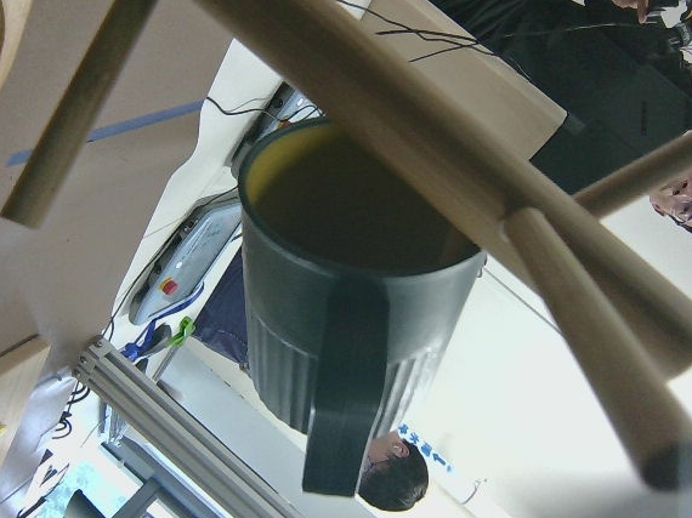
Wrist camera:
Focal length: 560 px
**Question:** Let me check the distance from the handle near (342, 387) to the spot at (74, 13). No need to be exact. Not visible? Then just say "n/a".
**Answer:** 0.28 m

**Question:** distance from camera to the spot at (147, 201)? No need to be exact.
**Answer:** 0.56 m

**Question:** Length of the straight line joining the spot at (688, 365) and the spot at (285, 385)? No need to be exact.
**Answer:** 0.11 m

**Question:** Can you see the pegs? Yes or no?
**Answer:** yes

